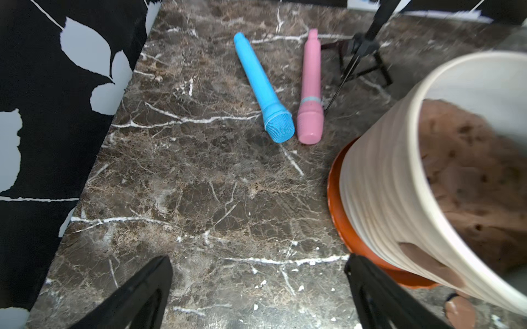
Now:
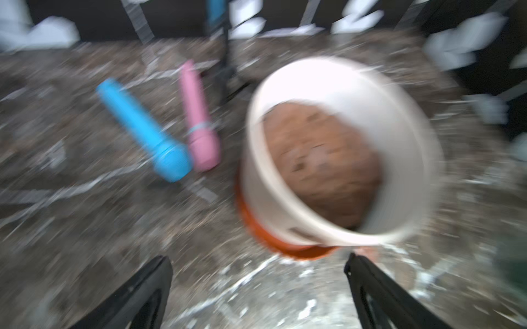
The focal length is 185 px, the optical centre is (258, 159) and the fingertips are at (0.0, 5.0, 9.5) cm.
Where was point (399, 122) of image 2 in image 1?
out of view
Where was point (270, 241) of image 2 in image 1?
[347, 239]
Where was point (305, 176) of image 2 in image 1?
[440, 194]
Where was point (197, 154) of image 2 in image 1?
[304, 126]
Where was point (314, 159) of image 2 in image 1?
[451, 180]
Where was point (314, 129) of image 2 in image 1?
[465, 144]
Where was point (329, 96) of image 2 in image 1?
[504, 112]
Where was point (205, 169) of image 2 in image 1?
[307, 143]
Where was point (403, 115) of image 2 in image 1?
out of view
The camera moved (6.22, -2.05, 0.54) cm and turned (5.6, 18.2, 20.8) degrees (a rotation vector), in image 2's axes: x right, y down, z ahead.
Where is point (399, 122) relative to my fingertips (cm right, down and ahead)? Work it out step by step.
In image 1: out of view, so can't triangulate
Estimated depth ~ 22.6 cm
Right of the camera ~ 17.3 cm
Down from the camera ~ -4.2 cm
Offset = (right, down, depth) - fingertips = (17.3, -4.2, 22.6) - (0.0, 5.0, 9.5) = (17.3, -9.2, 13.1) cm
Between the fingers? no
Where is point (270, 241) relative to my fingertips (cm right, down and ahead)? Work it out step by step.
In image 1: (347, 239)
Lens distortion: small
With the camera's turn undone = (347, 239) rotated by (-5.6, -18.2, -20.8) degrees = (308, 226)
Parallax in x = 308 - 270 = 38 px
Pixels from centre = 308 - 258 = 50 px
Depth = (focal length * move right - pixels from centre * move ahead) / parallax = (185 * 6.22 - 50 * 0.54) / 38 = (1150.7 - 27) / 38 = 1123.7 / 38 = 29.6 cm
Right of the camera ~ 1.9 cm
Down from the camera ~ 12.3 cm
Offset = (right, down, depth) - fingertips = (1.9, 12.3, 29.6) - (0.0, 5.0, 9.5) = (1.9, 7.3, 20.1) cm
Between the fingers? no
